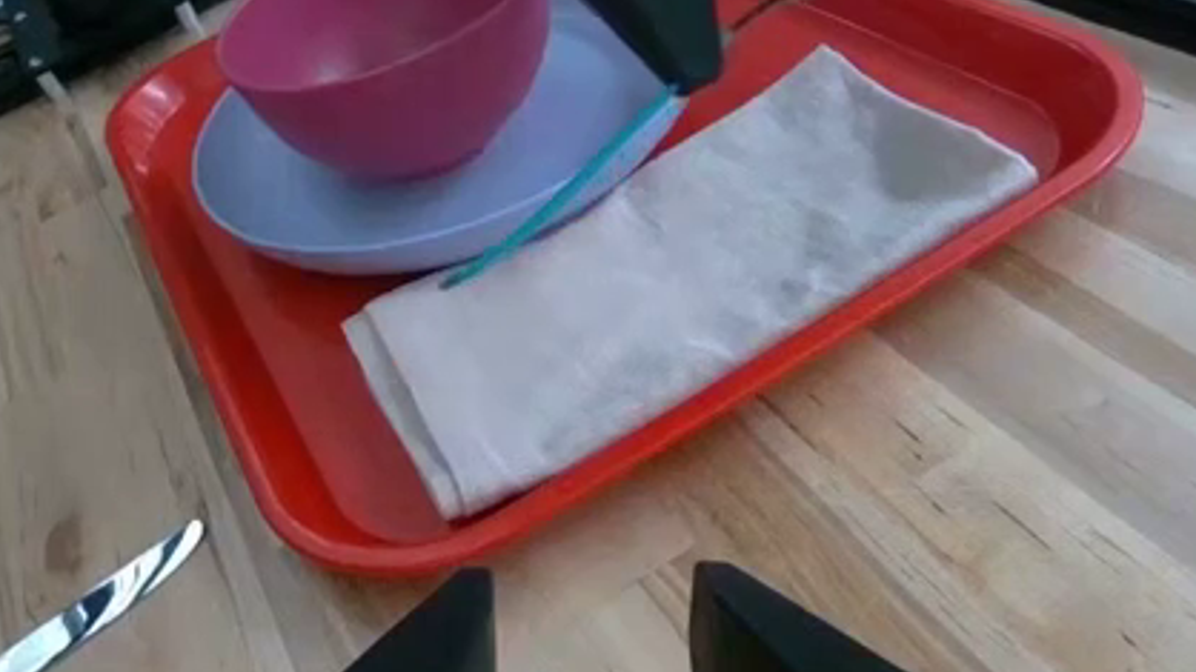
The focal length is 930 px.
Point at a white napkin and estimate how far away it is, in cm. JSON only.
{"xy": [525, 364], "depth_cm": 33.9}
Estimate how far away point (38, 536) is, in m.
0.365
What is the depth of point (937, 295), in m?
0.319
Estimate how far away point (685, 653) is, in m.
0.263
